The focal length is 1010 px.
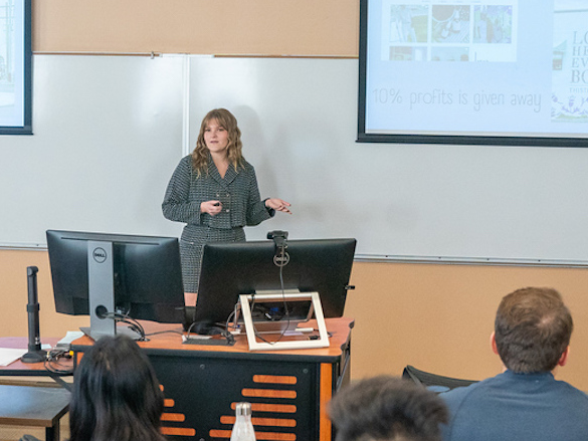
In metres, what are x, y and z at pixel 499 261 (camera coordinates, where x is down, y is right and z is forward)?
(0.21, 1.03, 5.09)

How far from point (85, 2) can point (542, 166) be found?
2.44 m

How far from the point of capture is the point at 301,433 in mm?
3055

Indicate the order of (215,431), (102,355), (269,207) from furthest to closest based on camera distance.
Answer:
(269,207) > (215,431) > (102,355)

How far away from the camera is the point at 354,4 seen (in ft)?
16.4

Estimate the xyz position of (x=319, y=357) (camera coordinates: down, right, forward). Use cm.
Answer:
(41, 7, 302)

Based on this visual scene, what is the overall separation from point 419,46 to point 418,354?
1552 millimetres

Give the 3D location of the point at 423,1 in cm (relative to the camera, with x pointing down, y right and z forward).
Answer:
(-108, 64, 498)

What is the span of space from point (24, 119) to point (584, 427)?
381cm

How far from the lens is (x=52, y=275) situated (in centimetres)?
338

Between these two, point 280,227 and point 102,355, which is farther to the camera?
point 280,227

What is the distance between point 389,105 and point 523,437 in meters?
3.10

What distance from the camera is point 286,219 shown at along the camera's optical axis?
5.17m

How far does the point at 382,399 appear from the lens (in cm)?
145

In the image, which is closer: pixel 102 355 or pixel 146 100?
pixel 102 355

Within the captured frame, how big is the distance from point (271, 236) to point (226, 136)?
1.80m

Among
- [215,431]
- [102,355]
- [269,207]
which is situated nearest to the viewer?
[102,355]

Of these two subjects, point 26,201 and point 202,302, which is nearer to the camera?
point 202,302

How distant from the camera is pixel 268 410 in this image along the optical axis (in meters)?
3.07

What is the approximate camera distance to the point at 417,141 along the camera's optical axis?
5026 mm

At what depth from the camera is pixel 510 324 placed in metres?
2.24

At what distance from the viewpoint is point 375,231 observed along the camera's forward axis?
5123 mm

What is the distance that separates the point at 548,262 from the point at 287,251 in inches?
90.2
